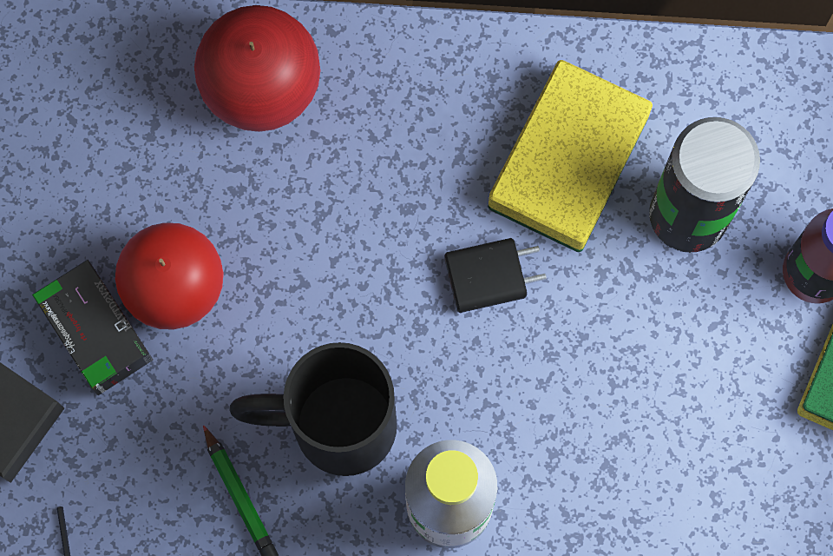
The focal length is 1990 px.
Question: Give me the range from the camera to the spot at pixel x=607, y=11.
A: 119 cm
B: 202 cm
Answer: B

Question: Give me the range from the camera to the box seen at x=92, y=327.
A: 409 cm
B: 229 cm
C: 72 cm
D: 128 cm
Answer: D

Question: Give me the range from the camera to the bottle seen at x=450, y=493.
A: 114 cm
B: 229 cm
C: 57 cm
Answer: A

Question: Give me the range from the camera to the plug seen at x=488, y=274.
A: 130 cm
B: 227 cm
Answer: A

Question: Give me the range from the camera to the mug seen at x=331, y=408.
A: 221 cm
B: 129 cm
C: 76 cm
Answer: B

